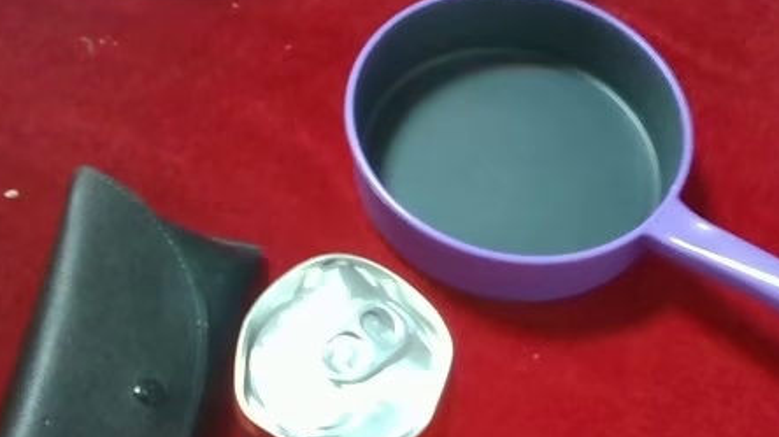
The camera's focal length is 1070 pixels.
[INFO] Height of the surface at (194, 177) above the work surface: 0.0 inches
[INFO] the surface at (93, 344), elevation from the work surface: 1.4 inches
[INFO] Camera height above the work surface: 14.9 inches
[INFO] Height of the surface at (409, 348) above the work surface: 5.8 inches
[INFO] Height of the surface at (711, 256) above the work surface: 1.6 inches
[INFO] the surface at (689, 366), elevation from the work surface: 0.0 inches
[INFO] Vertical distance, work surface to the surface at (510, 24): 0.7 inches
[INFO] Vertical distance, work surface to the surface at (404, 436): 5.8 inches
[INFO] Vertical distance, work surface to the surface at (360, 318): 5.8 inches
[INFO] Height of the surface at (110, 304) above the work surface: 1.4 inches
